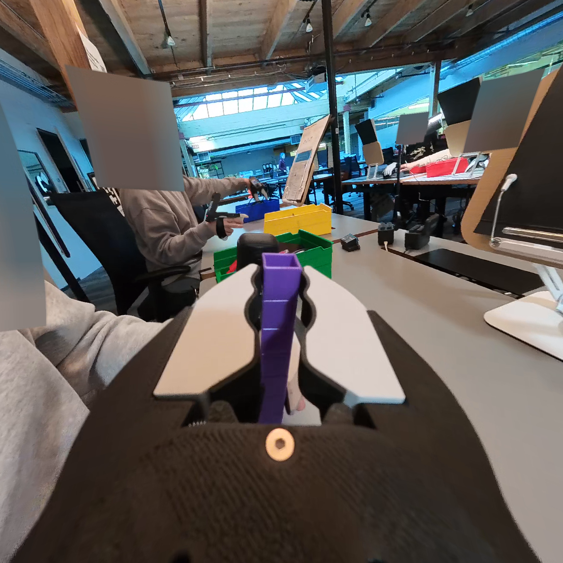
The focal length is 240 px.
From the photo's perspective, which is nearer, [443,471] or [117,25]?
[443,471]

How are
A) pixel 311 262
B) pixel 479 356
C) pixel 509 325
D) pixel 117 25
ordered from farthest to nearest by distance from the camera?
pixel 117 25 → pixel 311 262 → pixel 509 325 → pixel 479 356

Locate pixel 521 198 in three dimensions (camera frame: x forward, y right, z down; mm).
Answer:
(311, 316, -110)

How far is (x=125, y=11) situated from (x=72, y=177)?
2669 mm

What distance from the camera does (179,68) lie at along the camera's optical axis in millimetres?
4784

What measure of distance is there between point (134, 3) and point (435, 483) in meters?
5.379

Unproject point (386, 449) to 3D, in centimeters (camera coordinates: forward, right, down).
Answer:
(5.0, 2.2, 3.6)

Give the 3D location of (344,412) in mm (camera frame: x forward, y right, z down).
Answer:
(60, 16, 33)

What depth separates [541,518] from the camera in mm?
186

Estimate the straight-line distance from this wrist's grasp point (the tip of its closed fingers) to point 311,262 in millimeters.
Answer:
437

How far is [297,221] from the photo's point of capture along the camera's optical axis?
962 mm

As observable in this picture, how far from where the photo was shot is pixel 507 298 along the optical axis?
1.403 ft

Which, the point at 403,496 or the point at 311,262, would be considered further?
the point at 311,262

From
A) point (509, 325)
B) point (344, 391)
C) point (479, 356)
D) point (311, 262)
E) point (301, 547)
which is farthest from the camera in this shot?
point (311, 262)

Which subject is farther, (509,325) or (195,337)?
(509,325)

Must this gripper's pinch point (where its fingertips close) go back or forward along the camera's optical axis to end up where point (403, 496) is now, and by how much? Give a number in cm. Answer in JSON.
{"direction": "back", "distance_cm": 10.2}

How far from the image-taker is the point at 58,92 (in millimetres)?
4091

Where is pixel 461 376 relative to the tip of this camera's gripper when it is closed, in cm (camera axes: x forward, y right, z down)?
(16.2, 23.4, 13.2)

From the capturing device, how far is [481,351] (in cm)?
33.7

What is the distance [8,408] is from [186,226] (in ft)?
3.302

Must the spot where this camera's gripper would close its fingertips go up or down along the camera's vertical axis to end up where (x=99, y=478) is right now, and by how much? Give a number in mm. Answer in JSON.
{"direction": "down", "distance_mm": 47}

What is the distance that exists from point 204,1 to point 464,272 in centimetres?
484.2

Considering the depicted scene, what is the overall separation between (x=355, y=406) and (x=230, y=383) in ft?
0.114

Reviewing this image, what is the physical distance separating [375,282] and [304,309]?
1.677 feet

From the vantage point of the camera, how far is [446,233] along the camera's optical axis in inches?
98.97

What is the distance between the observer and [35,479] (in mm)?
214

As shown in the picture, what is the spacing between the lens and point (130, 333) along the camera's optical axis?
13.96 inches
